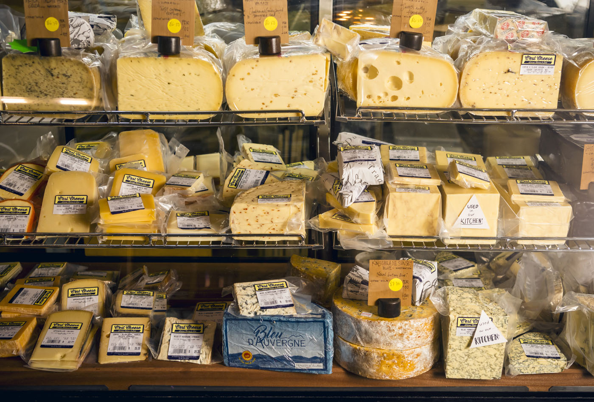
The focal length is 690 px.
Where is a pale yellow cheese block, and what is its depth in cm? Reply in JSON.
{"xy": [508, 84], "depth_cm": 119.8}
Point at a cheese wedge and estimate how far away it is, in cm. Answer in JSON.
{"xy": [62, 340], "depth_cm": 130.7}
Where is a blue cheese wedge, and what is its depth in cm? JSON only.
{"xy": [264, 298], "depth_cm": 128.4}
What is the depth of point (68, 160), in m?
1.331
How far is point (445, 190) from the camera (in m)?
1.243
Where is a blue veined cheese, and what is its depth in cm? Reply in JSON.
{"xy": [280, 341], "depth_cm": 128.9}
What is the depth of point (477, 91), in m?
1.207
